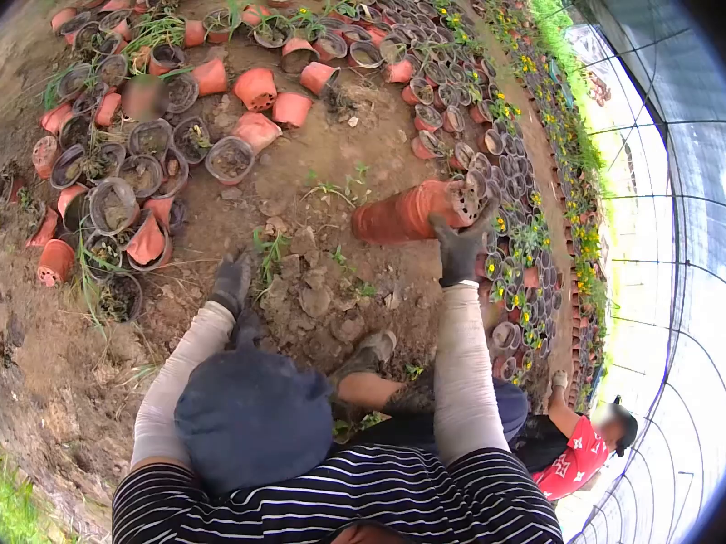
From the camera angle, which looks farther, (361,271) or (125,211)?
(361,271)

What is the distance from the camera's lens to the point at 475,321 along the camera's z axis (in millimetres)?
392

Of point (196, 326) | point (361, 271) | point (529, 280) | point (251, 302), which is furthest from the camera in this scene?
point (529, 280)

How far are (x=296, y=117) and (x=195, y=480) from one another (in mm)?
654

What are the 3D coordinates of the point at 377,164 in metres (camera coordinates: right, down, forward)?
(0.042, -0.294, 0.725)

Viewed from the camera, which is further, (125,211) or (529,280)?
(529,280)

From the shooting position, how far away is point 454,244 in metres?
0.406

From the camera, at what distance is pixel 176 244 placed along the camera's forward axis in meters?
0.484

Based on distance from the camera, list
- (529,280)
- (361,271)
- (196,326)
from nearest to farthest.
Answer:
(196,326)
(361,271)
(529,280)

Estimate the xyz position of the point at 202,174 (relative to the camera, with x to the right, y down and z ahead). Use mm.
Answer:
(-338, -212, 501)

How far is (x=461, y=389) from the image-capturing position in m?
0.353

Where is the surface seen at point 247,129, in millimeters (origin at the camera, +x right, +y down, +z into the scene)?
(-239, -306, 501)

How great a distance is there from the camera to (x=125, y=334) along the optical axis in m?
0.429

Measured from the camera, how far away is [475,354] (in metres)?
0.372

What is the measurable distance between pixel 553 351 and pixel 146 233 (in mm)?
1963

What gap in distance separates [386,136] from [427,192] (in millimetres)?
404

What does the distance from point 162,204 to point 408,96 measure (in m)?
0.753

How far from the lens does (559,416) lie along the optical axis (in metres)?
0.859

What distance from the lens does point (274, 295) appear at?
0.544m

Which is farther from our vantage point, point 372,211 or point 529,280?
point 529,280

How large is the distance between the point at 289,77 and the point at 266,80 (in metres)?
0.164

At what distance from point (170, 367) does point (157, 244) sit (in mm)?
216

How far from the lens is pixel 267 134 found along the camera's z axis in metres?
0.528
